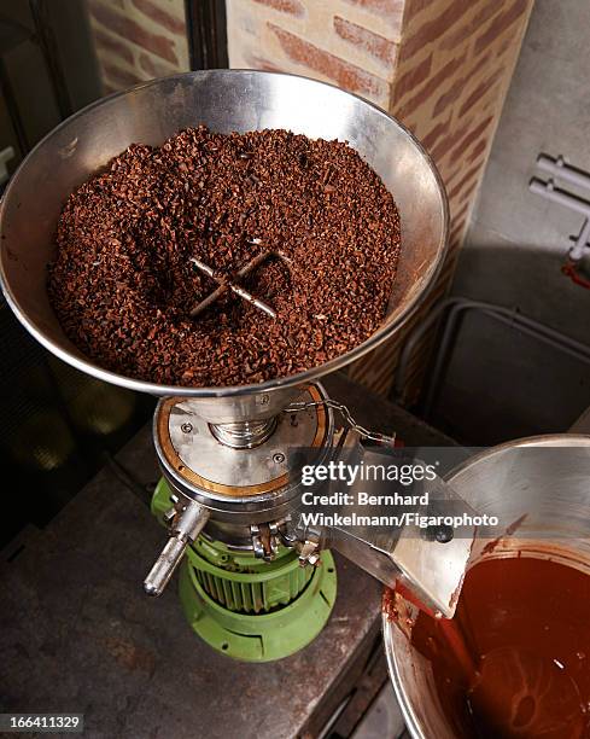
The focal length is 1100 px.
In the depth comparison of the surface at (322,153) and the green electric motor, the closer one is the surface at (322,153).
The metal stirring cross at (233,284) and the metal spout at (403,540) are 30.9 cm apart.
The z-distance from the camera to the machine control lever is 113.0 cm.
Ranking the metal stirring cross and the surface at (249,42) by depth, the farther comes out as the surface at (249,42).
The estimated depth of the metal spout from the camera is 110.3 cm.
Measured in 3D, the distance from the machine control lever at (176,545) to the green electric motor at (251,595) is 30.3 cm.
